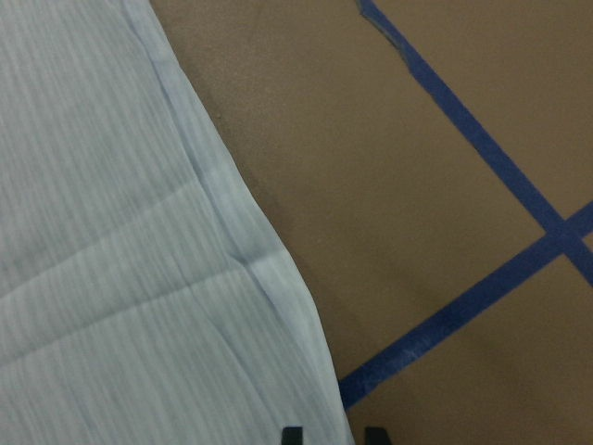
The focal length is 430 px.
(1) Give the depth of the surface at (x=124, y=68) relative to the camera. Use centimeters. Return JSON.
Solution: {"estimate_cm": 21.0}
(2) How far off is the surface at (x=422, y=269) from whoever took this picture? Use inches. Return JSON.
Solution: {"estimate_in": 7.0}
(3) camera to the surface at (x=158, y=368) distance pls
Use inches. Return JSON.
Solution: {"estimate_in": 6.7}
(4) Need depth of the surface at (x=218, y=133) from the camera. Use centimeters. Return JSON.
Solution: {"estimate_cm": 19.8}
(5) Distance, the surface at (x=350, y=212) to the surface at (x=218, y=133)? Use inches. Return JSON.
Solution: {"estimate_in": 2.8}
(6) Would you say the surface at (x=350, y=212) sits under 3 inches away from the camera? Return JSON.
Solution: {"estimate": false}
